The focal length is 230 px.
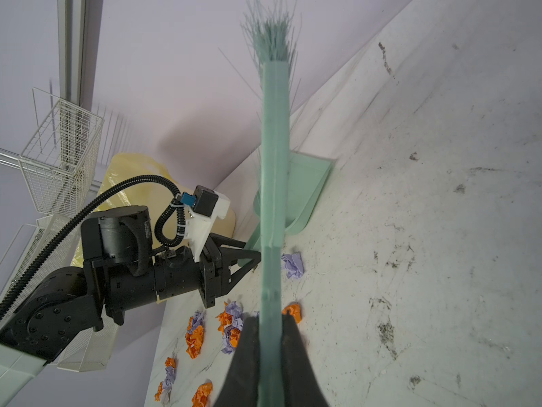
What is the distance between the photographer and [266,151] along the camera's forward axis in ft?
0.268

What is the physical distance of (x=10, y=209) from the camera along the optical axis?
0.642m

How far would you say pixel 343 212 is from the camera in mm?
300

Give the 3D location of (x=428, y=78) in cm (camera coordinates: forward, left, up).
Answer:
(26.0, -18.0, 13.3)

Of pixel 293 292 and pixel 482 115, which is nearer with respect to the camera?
pixel 482 115

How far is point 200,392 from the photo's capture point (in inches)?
16.53

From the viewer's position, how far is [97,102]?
510mm

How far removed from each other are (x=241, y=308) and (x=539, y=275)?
37.3cm

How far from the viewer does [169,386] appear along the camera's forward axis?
546mm

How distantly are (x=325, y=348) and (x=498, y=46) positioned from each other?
330 mm

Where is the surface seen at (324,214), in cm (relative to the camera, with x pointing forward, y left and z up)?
(32.5, -7.4, -1.4)

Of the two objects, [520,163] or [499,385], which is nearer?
[499,385]

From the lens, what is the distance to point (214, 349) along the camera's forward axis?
0.446 meters

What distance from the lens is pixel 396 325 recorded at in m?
0.215

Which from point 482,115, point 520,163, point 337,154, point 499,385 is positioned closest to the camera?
point 499,385

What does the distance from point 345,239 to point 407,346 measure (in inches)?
4.47

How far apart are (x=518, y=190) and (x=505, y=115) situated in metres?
0.064
